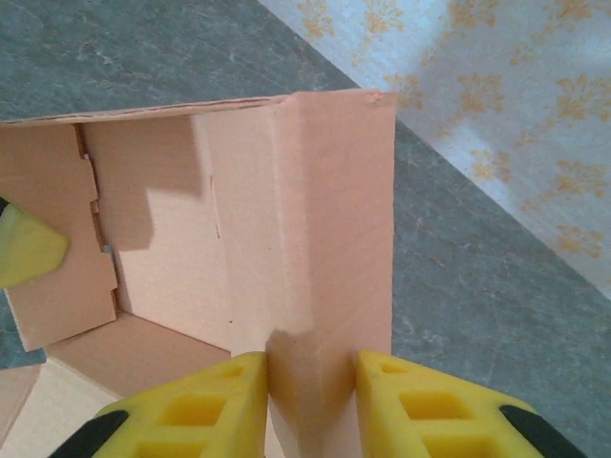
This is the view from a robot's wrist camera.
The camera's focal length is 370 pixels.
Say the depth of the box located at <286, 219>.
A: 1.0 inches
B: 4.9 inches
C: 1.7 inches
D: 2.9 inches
D
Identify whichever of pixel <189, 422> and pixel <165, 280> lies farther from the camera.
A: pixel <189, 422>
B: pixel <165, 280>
B
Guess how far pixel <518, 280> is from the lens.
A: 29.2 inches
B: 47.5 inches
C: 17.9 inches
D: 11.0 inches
C
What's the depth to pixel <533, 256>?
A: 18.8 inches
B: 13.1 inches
A
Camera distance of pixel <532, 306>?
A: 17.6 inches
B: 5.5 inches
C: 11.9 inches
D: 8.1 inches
A
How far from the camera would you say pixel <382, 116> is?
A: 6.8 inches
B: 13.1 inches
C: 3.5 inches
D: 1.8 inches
C
